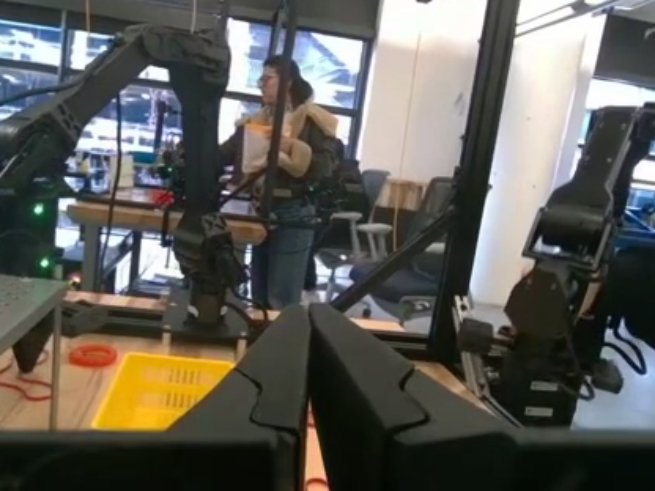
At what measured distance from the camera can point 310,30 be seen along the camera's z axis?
4288 mm

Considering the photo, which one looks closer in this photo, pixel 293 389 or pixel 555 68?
pixel 293 389

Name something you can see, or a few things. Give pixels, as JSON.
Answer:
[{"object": "person", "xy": [285, 139]}]

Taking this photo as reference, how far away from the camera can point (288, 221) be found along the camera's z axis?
2.19 metres

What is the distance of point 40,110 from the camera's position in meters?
0.47

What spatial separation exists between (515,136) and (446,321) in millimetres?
3516

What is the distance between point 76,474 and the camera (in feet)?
0.11

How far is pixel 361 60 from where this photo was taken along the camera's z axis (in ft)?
14.34

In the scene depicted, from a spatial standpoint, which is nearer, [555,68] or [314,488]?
[314,488]

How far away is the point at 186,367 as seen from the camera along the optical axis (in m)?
0.52

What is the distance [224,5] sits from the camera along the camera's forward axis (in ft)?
12.86

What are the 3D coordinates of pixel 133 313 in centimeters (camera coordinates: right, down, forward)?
(-29.5, 10.4, 74.4)

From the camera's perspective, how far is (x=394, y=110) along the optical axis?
433.3cm

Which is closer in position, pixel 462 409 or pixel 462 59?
pixel 462 409

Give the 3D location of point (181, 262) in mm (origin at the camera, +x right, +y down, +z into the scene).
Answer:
(-207, 24, 705)

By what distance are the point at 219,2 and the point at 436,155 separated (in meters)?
2.15

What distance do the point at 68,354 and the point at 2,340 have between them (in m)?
0.37

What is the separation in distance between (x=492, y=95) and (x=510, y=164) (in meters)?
3.47
